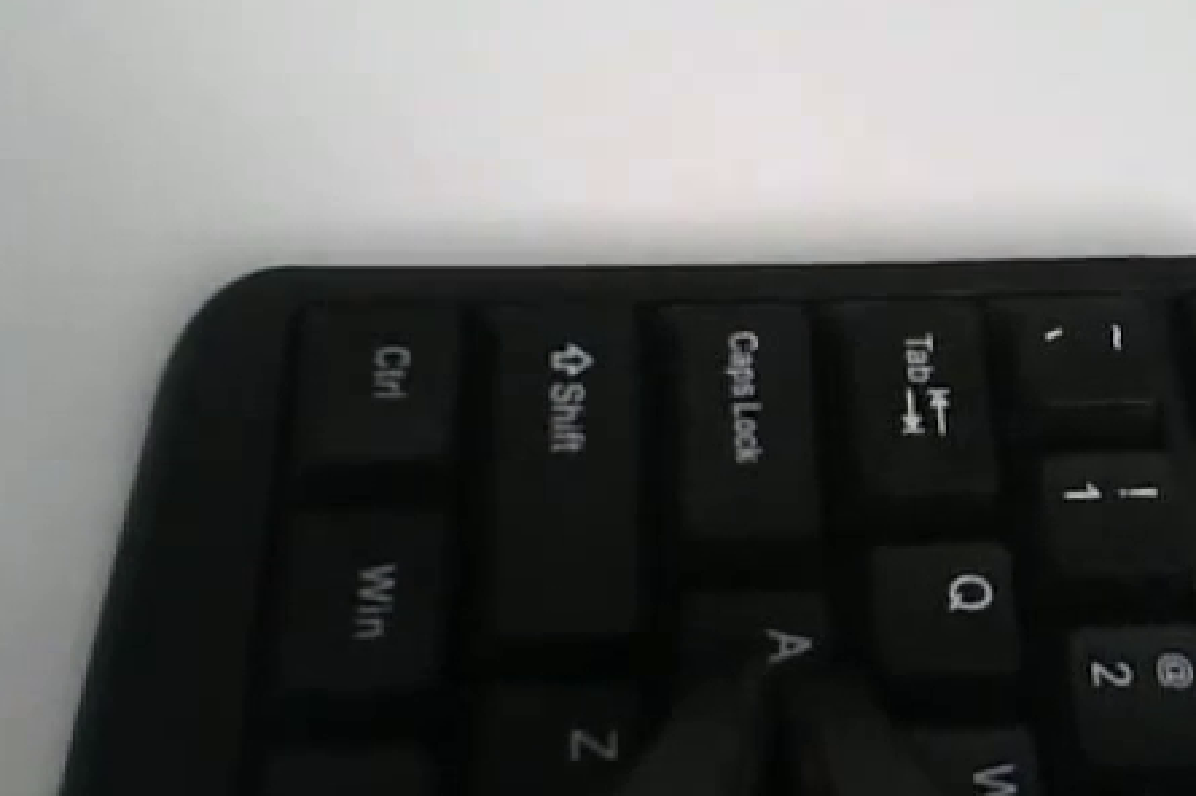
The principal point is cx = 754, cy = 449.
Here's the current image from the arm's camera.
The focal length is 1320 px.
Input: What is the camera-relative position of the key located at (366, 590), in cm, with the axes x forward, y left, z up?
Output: 12.9, 3.8, -1.4
